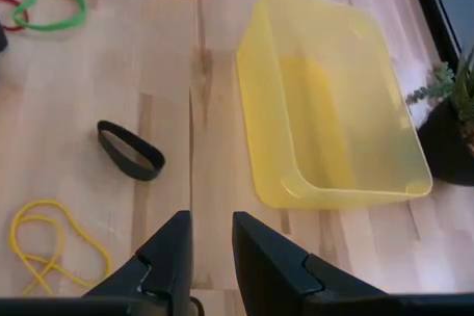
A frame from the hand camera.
<question>After a pan to centre the translucent-yellow bin near column 336, row 152 that goes twice as far as needed, on which side of centre does the translucent-yellow bin near column 336, row 152 end up, right or left?</question>
<answer>left</answer>
<question>If the small potted plant near column 470, row 133 slid sideways at a constant speed, which way, left or right, would get it out of the photo later?</question>
<answer>left</answer>
<question>If the robot kept only the left half of the image, would the translucent-yellow bin near column 336, row 152 still be visible?</question>
<answer>no</answer>
